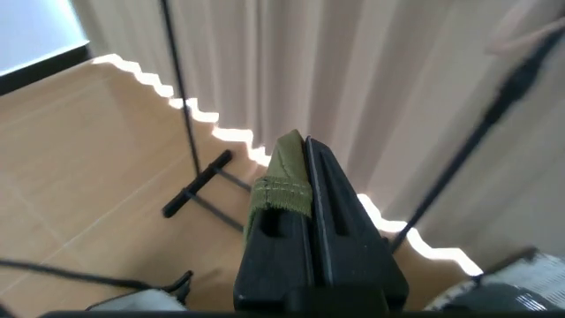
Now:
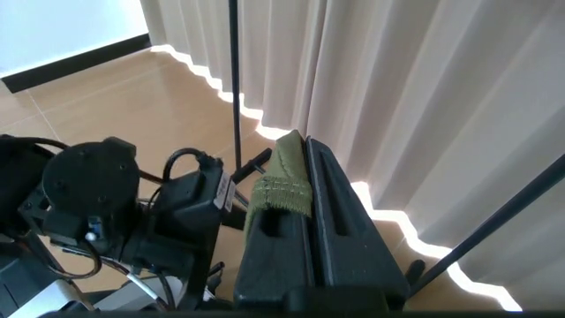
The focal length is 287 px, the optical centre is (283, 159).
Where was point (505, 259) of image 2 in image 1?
[457, 224]
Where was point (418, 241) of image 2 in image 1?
[381, 220]
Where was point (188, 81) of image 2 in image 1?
[136, 91]
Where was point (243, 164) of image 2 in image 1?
[203, 169]
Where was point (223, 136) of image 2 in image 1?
[180, 143]
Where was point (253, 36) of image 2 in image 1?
[196, 39]
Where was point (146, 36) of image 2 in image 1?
[84, 48]
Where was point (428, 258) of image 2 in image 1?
[391, 234]
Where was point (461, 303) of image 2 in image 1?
[426, 271]
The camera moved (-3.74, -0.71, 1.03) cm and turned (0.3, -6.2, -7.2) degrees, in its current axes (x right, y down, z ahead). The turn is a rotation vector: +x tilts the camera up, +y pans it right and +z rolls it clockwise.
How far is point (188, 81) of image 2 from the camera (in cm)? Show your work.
In image 1: (136, 91)
Lens distortion: small
Without the rotation = (136, 91) rotated by (-0.3, 6.2, 7.2) degrees = (182, 80)
Disparity in x = 182 − 188 = -6 px, too small to triangulate
Depth ≈ 151.8 cm
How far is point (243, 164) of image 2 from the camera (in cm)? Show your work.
In image 1: (203, 169)
Lens distortion: small
Without the rotation = (203, 169) rotated by (-0.3, 6.2, 7.2) degrees = (235, 162)
Disparity in x = 235 − 243 = -8 px, too small to triangulate
Depth ≈ 119.7 cm
